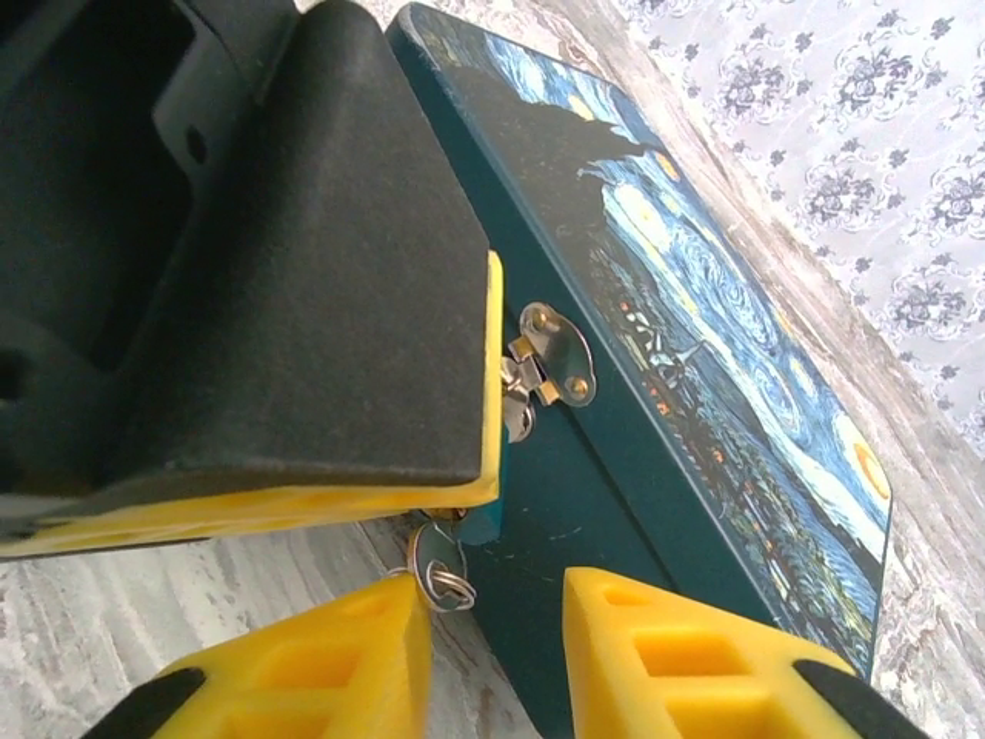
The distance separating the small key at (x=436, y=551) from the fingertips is 13 mm.
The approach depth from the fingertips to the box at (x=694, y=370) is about 57 mm.
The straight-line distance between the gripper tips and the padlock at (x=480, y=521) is 14 mm.
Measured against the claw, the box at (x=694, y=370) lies right.
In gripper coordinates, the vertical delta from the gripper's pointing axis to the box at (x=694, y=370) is 12 mm up.
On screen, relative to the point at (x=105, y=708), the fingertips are higher.
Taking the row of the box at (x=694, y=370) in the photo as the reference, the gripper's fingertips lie below it.
